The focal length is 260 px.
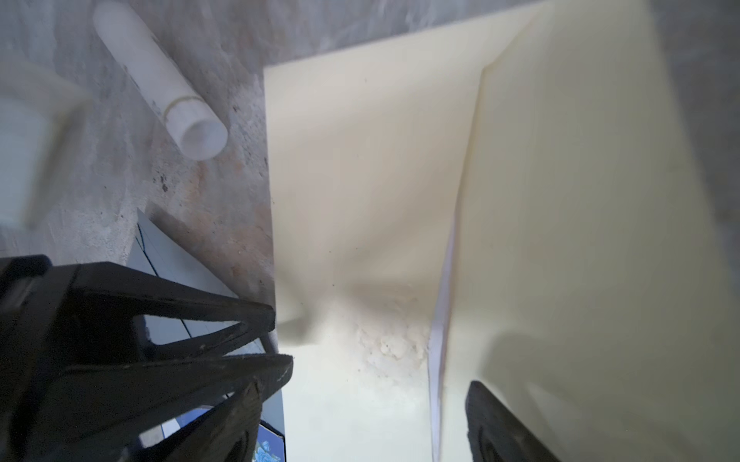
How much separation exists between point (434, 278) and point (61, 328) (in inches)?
5.48

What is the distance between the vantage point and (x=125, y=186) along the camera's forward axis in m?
0.21

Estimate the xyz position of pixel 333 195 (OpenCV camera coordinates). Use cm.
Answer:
(-1.1, -2.3, 12.0)

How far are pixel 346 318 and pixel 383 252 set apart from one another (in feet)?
0.13

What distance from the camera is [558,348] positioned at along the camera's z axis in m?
0.09

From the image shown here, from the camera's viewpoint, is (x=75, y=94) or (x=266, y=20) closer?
(x=266, y=20)

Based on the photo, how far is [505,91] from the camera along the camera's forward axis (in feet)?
0.28

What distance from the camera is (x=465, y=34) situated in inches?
3.40

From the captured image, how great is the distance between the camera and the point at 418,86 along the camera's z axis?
9.5 cm

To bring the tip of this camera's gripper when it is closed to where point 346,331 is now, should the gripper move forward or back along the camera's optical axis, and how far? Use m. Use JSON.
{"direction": "forward", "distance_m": 0.036}

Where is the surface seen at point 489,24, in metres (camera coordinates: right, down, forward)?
(0.042, -0.067, 0.083)

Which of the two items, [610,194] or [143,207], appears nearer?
[610,194]

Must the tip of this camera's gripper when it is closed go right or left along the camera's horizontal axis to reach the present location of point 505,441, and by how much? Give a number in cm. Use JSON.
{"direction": "right", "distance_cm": 4.0}

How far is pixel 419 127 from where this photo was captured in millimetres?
98

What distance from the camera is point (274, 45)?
122 mm

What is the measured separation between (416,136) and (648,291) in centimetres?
8.5

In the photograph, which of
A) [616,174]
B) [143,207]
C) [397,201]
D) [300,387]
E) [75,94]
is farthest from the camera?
[75,94]

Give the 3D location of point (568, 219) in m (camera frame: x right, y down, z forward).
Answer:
(0.067, -0.009, 0.082)

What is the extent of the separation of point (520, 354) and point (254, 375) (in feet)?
0.34

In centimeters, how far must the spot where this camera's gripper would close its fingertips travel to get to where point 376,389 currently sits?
3.8

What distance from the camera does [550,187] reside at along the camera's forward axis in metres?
0.08

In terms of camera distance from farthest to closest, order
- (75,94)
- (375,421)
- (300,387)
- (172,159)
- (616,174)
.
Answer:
(75,94), (172,159), (300,387), (375,421), (616,174)

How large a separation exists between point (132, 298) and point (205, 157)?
0.08 metres

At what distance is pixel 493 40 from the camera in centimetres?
8.3

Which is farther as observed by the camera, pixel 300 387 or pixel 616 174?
pixel 300 387

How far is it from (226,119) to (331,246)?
9.2 cm

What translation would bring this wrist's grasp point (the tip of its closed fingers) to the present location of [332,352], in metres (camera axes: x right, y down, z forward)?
(-0.012, 0.001, 0.043)
